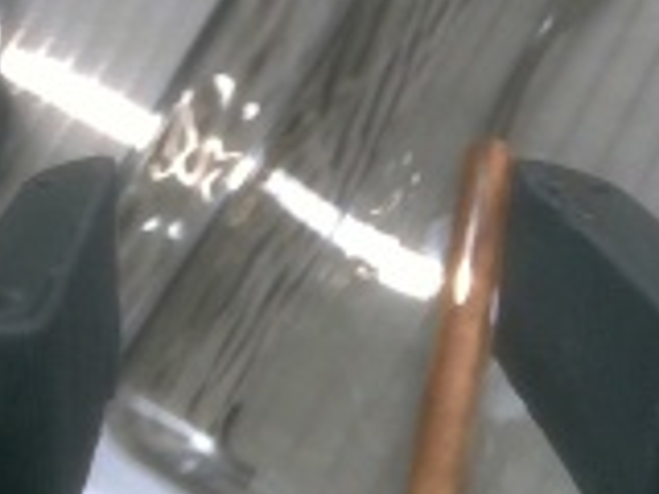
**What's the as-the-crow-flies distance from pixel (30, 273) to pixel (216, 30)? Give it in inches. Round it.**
Around 4 inches.

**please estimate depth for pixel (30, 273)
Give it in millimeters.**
Around 76 millimeters.

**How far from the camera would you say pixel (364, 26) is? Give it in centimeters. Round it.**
Around 18 centimeters.

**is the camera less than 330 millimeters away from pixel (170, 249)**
Yes.

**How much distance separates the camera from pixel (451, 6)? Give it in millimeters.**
Around 227 millimeters.

